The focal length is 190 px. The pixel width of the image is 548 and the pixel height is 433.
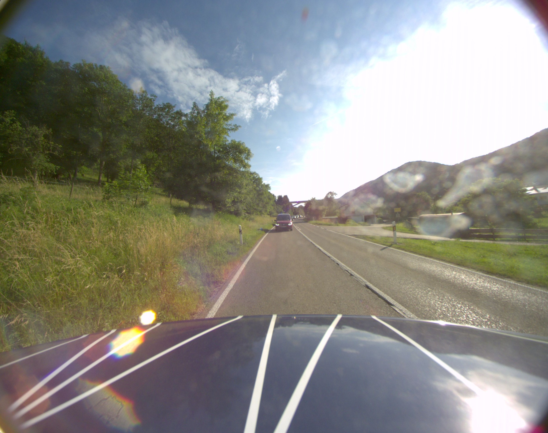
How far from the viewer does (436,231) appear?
17936 millimetres

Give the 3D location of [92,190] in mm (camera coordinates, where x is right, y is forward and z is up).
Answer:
(-24135, 25427, 3662)

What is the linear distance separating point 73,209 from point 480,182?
53.8m

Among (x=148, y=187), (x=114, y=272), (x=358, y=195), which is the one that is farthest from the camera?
(x=358, y=195)

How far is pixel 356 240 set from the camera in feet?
38.5

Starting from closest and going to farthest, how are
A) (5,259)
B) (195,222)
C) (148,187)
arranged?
(5,259) < (148,187) < (195,222)

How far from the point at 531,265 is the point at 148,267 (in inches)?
507

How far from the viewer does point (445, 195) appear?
79527mm

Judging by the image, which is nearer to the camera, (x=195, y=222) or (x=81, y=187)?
(x=195, y=222)

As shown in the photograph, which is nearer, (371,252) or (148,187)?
(371,252)

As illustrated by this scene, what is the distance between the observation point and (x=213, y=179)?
767 inches

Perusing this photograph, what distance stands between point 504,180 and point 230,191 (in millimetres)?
47693

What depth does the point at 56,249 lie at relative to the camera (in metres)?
4.52

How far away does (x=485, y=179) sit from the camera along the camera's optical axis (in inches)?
1417

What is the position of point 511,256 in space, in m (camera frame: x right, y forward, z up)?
(10.60, 8.62, -1.69)

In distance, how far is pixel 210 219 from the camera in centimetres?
1785

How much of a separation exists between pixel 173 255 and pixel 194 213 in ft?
37.6

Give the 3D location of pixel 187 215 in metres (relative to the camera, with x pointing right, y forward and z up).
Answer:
(-6.05, 13.32, 0.23)

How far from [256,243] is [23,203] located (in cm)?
913

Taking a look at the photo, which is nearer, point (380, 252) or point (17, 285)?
point (17, 285)

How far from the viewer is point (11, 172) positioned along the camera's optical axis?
2423 cm

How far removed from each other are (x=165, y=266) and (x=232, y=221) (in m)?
15.6

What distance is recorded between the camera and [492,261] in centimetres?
707
